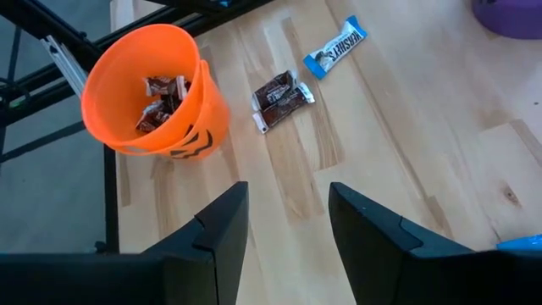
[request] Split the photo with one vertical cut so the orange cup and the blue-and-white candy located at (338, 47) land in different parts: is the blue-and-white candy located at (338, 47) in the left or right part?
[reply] right
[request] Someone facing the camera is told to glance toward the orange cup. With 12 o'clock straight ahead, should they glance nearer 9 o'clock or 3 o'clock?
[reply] 3 o'clock
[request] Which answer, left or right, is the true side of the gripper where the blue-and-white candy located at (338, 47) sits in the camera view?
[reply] right
